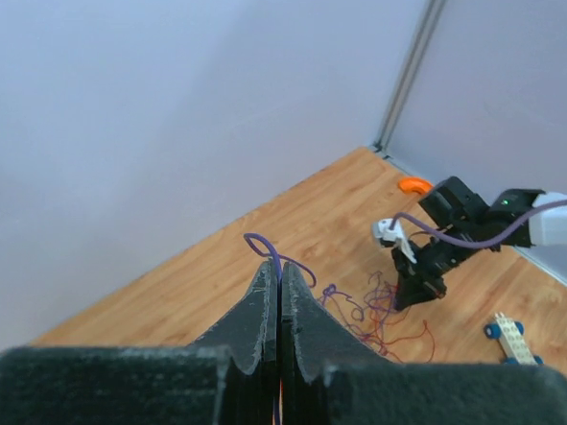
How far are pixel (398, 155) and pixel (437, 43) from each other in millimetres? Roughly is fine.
My estimate is 298 millimeters.
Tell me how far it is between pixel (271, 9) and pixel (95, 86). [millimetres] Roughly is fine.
~264 millimeters
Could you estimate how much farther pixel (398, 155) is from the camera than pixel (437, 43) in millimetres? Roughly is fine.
Depth difference is 205 millimeters.
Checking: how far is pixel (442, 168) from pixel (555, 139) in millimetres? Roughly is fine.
It comes to 257 millimeters.
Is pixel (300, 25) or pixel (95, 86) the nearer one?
That would be pixel (95, 86).
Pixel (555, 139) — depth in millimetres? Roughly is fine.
About 813 millimeters.
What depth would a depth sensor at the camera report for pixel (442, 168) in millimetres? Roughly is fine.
Roughly 1024 millimeters.
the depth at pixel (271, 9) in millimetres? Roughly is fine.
Pixel (271, 9) sits about 571 millimeters away.
